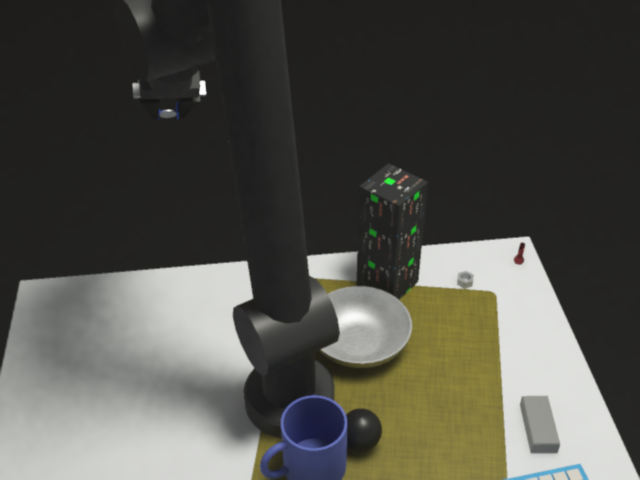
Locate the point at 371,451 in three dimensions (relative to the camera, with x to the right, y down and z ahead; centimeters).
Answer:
(6.9, 28.5, 113.7)

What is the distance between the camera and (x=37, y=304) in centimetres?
135.0

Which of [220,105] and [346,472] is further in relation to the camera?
[220,105]

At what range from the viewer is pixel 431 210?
263.2 cm

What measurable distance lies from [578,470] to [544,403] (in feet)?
0.349

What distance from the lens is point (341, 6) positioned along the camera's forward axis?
3670 mm

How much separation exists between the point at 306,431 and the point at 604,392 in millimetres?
1213

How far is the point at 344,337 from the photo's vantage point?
4.215 ft

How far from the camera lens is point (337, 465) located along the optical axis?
1.072m

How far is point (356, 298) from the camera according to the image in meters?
1.316

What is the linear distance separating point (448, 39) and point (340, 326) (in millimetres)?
2395

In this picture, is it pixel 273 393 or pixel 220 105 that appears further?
pixel 220 105

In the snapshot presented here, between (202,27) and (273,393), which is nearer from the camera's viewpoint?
(202,27)

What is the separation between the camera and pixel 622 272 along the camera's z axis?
241.7 centimetres

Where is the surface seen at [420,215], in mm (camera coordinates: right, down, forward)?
(151, -37, 1270)

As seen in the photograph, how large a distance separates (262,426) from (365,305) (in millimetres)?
270

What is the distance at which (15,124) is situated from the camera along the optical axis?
9.881 feet
